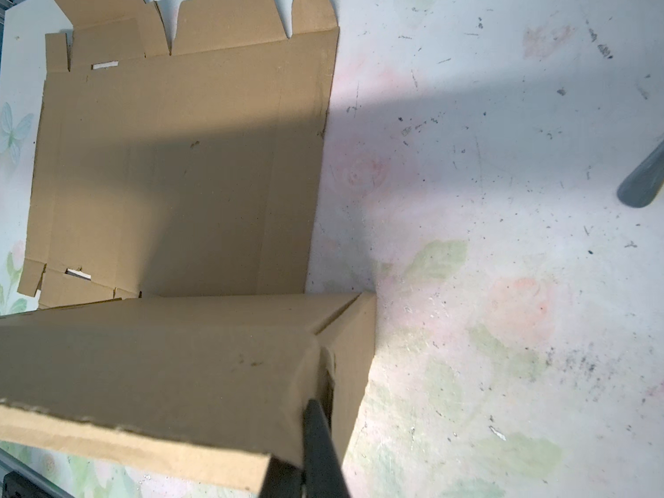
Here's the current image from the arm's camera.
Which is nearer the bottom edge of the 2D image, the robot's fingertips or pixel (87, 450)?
Pixel (87, 450) is nearer the bottom of the 2D image than the robot's fingertips.
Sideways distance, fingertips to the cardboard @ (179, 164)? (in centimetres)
Should be 13.7 cm to the left.
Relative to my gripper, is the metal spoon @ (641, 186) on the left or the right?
That's right.
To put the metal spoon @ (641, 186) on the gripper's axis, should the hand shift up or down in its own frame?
It's up in the gripper's frame.
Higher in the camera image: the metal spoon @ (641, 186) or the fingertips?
The metal spoon @ (641, 186) is higher in the camera image.
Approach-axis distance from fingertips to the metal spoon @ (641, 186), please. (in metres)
Approximately 0.124 m.
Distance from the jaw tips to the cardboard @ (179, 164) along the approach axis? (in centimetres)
29.1 cm.
